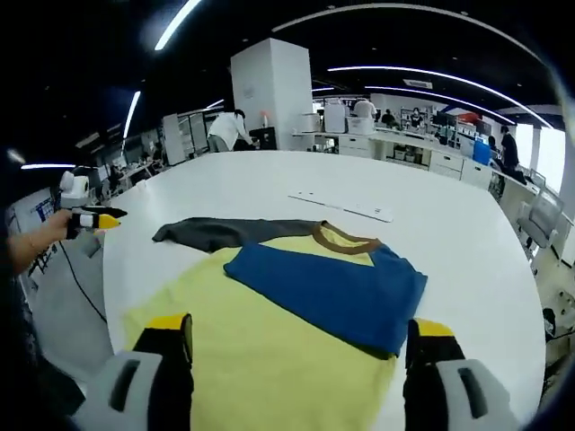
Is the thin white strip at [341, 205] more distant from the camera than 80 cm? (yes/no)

no

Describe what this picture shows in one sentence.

A yellow shirt with a blue sleeve, a dark grey sleeve and a brown collar lies partly folded on a white table in a large office-like room, with yellow-tipped grippers in view and people in the background.

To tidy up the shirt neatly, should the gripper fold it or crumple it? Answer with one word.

Fold

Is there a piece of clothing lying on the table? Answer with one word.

Yes

